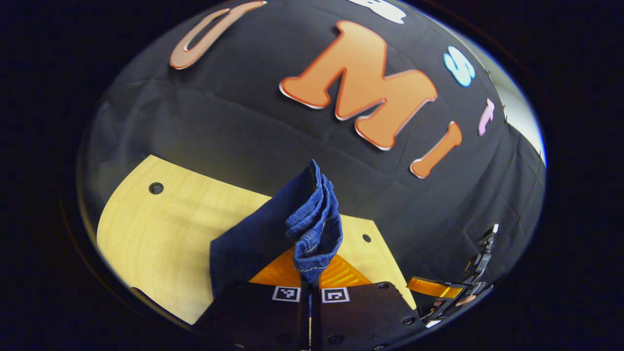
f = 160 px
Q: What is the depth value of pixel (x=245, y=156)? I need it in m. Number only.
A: 0.464
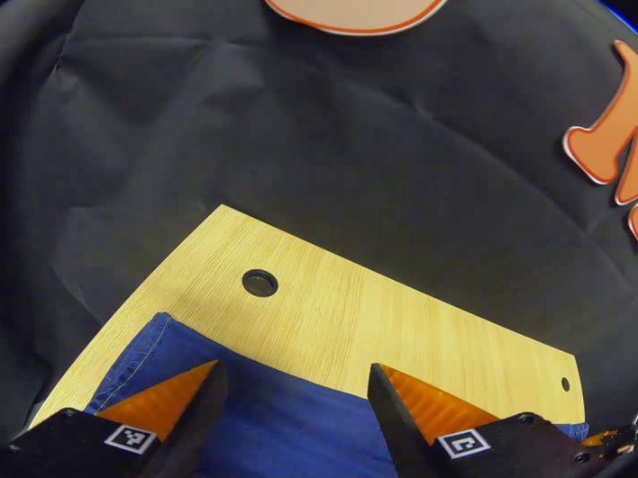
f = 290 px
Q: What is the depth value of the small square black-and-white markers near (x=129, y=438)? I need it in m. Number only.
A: 0.052
